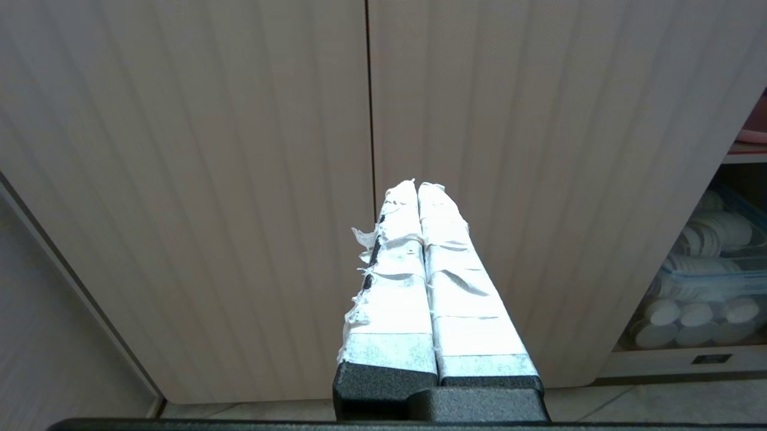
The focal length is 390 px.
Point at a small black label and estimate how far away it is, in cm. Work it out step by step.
Position in the image: (704, 358)
Opposite edges: (694, 359), (728, 358)
Apparent size = √((728 - 694)² + (359 - 358)²) = 34 px
Physical size ≈ 6.6 cm
Depth = focal length · physical size / apparent size = 390 · 6.6 / 34 = 75.7 cm
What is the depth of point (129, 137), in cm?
41.3
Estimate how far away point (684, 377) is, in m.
0.821
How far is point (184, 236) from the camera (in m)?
0.500
